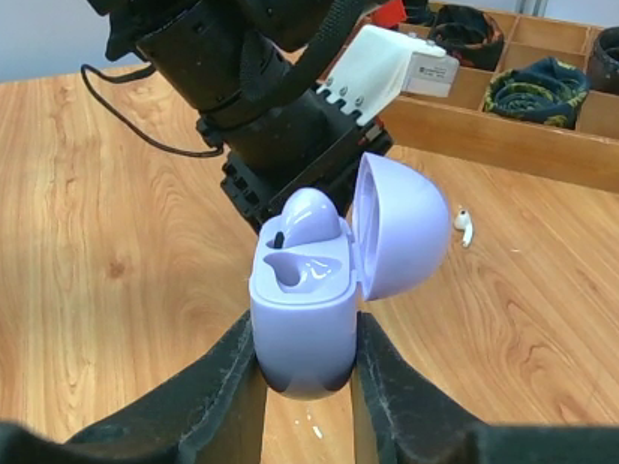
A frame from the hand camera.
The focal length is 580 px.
the point at 567,376 depth: 35.9 cm.
the point at 125,395 distance from lens: 35.3 cm.
the point at 421,336/the point at 585,195 closer to camera: The point at 421,336.
measured depth of the point at 591,50: 57.9 cm.
camera-to-point at 483,171 distance: 53.0 cm.
viewer distance to the point at 388,410: 8.4 cm.
